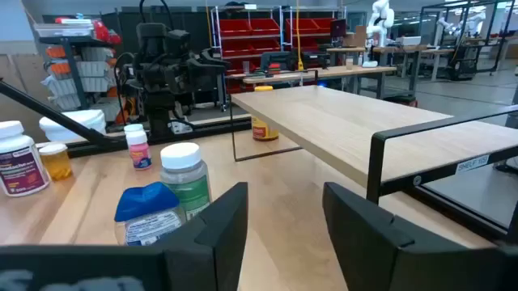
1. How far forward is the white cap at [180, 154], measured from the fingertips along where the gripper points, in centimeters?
The axial distance from the jaws to the white cap at [180, 154] is 20.3 cm.
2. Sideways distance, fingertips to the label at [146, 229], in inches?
Seen from the wrist camera, the label at [146, 229] is offset from the fingertips by 5.1 in left.
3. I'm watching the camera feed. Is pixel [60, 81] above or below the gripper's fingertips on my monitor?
Pixel [60, 81] appears above the gripper's fingertips in the photo.
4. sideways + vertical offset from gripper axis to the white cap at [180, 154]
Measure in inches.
The alignment correction needed for the white cap at [180, 154] in the gripper frame is 4.3 in left and 2.6 in down.
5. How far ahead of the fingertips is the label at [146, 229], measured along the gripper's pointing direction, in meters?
Along the tool axis, the label at [146, 229] sits beyond the tool tip by 0.128 m.
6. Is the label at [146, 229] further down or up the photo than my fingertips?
The label at [146, 229] is further down in the photo.
